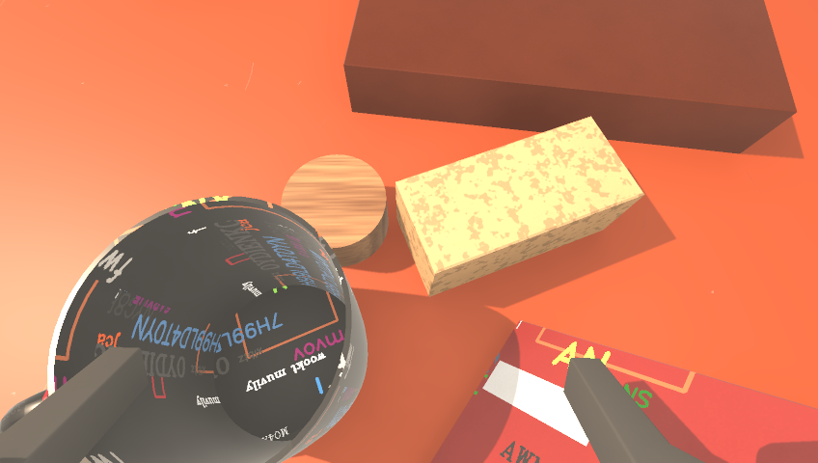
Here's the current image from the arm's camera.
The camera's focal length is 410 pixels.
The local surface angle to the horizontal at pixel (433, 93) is 90 deg.
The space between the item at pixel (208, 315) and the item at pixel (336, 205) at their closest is 1cm.
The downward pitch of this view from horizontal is 68 deg.
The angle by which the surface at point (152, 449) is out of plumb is 1 deg.
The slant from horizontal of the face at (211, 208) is 90 deg.
